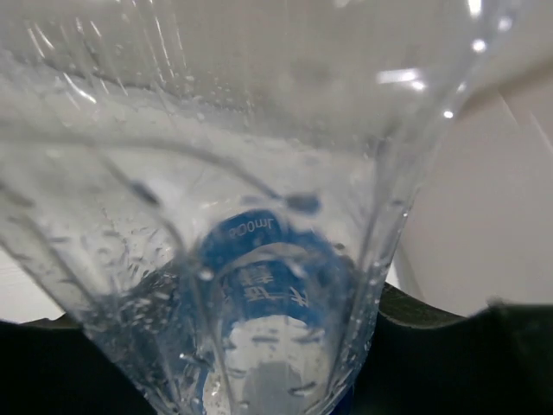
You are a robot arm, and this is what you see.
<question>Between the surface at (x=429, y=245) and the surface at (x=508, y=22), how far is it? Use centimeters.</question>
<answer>51.2</answer>
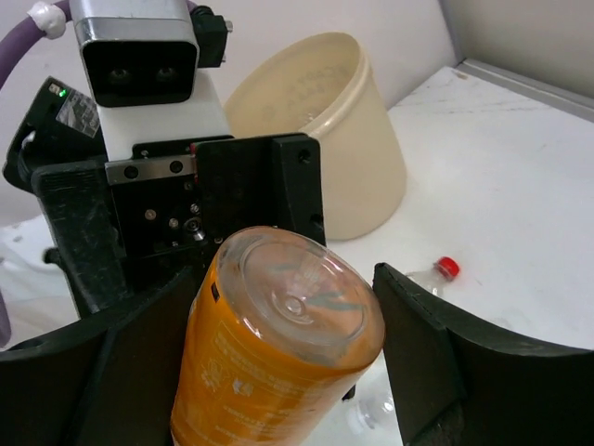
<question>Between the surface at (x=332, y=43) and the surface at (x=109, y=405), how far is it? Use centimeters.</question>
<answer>54.6</answer>
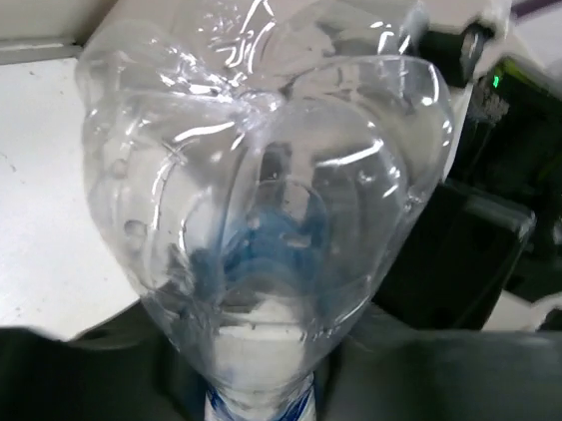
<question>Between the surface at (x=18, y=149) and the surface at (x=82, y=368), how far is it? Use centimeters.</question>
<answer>54.5</answer>
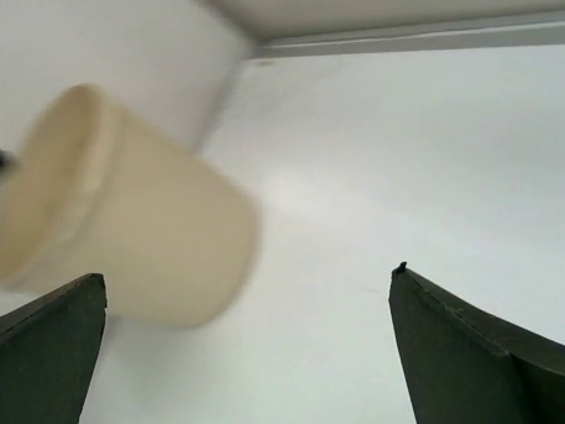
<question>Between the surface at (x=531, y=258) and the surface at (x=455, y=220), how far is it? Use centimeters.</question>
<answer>7.4</answer>
